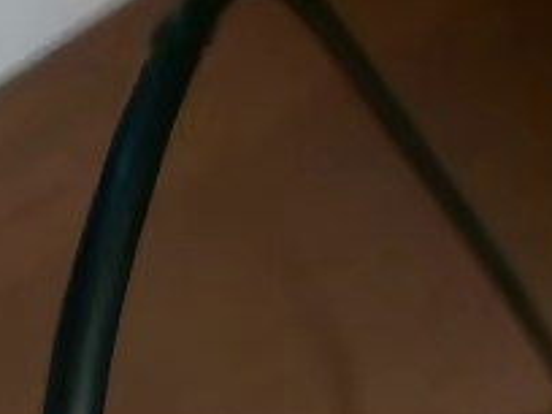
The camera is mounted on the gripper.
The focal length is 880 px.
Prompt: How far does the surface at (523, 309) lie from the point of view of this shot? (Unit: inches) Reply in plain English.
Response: The z-distance from the camera to the surface at (523, 309) is 20.7 inches.

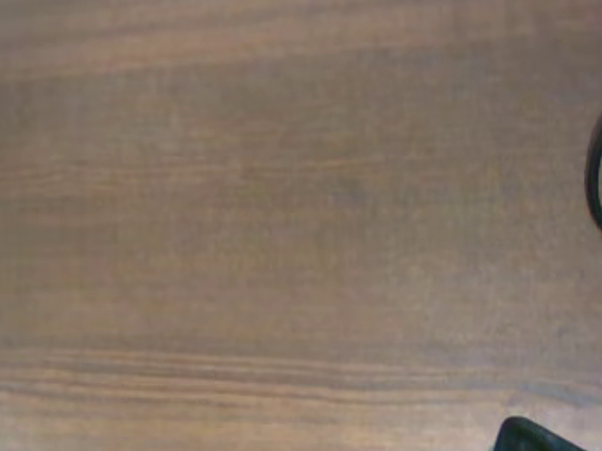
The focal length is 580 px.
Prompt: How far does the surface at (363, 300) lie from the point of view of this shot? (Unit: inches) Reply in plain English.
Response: The z-distance from the camera to the surface at (363, 300) is 17.1 inches.

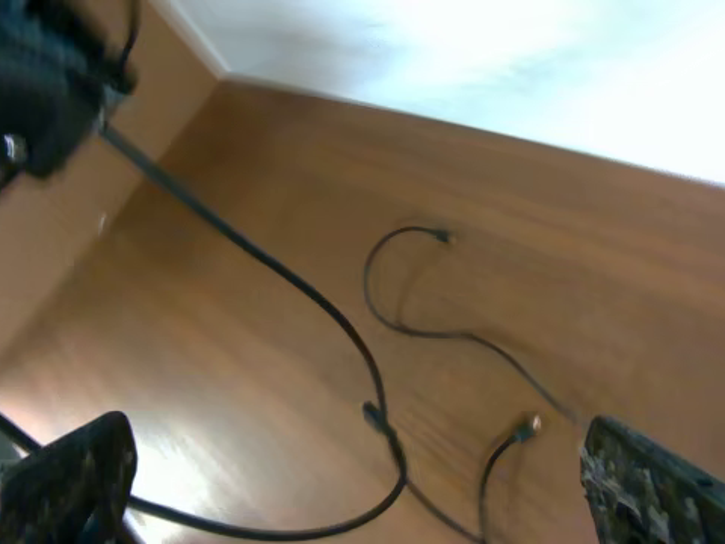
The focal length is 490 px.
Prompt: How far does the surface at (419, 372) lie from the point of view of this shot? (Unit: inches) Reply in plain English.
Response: The z-distance from the camera to the surface at (419, 372) is 23.1 inches.

